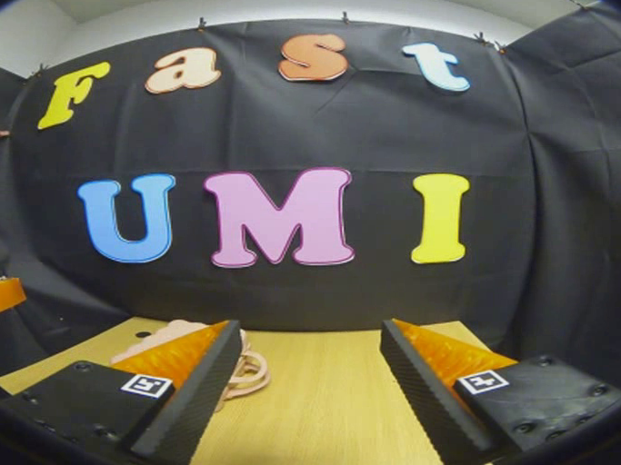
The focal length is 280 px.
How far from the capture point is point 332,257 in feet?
2.254

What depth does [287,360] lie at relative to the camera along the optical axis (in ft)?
1.983

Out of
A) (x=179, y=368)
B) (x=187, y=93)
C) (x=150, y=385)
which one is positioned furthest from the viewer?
(x=187, y=93)

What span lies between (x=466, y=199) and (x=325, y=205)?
15.92 inches

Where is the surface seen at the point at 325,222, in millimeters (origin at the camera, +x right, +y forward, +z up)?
(37, 669, 29)

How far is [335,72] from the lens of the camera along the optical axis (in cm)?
61.7

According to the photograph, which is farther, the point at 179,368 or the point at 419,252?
the point at 419,252

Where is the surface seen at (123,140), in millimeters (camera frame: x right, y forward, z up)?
(-550, 617, 311)

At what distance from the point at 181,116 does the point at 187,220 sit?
0.330m

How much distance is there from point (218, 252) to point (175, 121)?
1.428 feet

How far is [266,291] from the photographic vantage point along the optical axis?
27.77 inches

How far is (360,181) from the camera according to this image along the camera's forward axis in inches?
25.87

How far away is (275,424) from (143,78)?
1067 millimetres

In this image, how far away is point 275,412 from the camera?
0.406 meters

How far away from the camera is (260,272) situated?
2.273 ft

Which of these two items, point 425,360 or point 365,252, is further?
point 365,252

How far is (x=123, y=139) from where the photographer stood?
616 mm

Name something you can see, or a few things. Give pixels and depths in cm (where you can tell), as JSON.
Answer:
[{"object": "suitcase", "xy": [249, 365]}, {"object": "wooden table", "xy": [322, 421], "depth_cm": 38.3}]
